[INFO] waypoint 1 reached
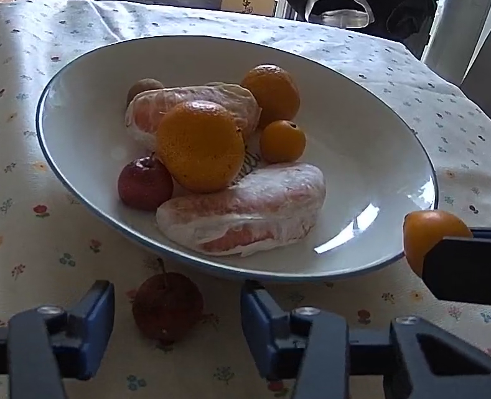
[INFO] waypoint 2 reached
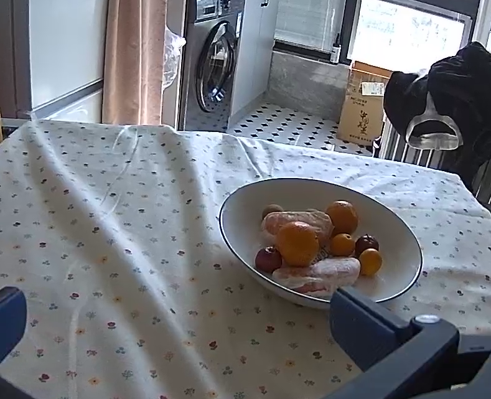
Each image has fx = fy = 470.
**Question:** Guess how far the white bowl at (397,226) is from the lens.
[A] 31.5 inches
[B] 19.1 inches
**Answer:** B

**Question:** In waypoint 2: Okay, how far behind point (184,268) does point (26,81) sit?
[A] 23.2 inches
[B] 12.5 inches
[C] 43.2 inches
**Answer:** A

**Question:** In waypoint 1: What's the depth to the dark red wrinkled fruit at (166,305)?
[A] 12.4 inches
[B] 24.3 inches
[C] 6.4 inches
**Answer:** C

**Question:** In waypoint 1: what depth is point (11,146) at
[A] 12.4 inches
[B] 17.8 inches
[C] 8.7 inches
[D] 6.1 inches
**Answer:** C

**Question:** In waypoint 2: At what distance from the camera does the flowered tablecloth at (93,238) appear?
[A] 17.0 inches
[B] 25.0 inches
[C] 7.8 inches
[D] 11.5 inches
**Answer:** A

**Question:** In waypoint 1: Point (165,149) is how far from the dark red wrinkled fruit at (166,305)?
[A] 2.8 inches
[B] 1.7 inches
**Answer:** A

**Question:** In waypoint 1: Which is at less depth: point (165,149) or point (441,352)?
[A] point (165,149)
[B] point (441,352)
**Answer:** B

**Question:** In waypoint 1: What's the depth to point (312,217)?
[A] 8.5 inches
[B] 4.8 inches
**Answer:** A

